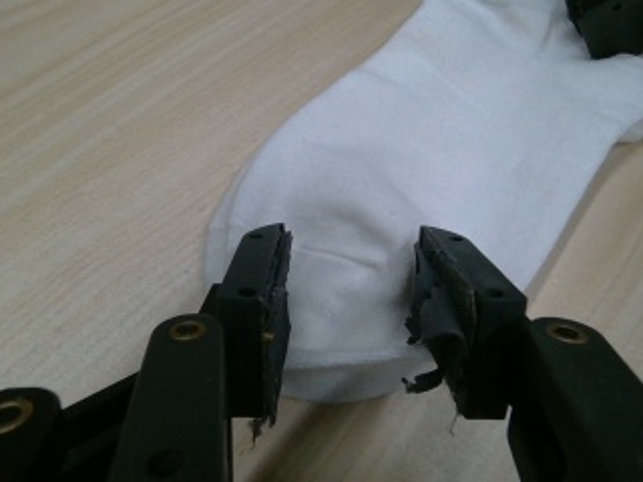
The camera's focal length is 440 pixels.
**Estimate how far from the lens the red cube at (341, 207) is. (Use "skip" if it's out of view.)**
skip

